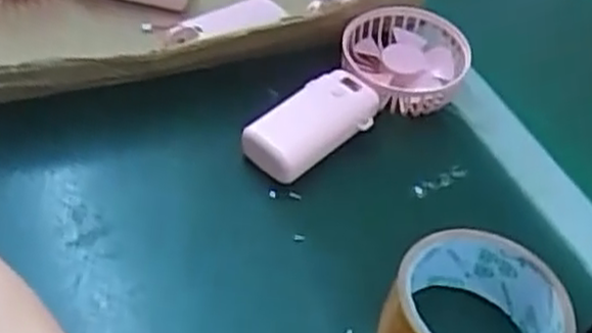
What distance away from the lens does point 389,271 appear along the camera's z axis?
0.456 m

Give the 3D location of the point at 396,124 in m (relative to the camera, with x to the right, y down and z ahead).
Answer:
(0.070, -0.030, 0.539)

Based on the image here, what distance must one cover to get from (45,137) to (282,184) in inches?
6.14

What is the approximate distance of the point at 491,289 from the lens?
438 millimetres

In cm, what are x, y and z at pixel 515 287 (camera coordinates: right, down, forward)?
(11.9, 6.6, 42.6)

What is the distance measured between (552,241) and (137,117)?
0.891ft

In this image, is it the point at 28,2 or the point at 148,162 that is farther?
the point at 28,2

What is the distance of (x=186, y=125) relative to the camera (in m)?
0.495

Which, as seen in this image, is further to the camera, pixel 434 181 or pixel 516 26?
pixel 516 26

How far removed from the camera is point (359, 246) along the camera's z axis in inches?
17.93

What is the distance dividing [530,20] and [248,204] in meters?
0.809

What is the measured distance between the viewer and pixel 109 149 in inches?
19.16

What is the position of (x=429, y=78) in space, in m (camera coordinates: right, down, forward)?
(0.094, -0.063, 0.544)

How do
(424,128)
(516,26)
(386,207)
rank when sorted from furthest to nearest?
(516,26)
(424,128)
(386,207)

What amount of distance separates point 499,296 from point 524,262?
3.4 centimetres

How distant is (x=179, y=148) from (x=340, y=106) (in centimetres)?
10.9

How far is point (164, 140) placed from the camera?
49.2 centimetres

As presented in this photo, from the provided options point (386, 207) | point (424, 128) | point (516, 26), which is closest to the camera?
point (386, 207)

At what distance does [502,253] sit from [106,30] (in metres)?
0.323

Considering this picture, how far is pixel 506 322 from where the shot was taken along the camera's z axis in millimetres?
451

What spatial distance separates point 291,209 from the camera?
47.1cm

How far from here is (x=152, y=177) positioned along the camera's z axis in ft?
1.573

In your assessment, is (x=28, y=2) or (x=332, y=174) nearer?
(x=332, y=174)
